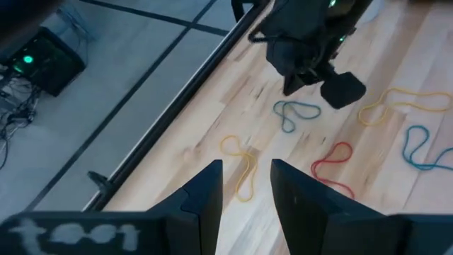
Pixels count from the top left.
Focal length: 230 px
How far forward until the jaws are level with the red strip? 250 mm
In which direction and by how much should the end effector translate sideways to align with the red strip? 152 mm to the right
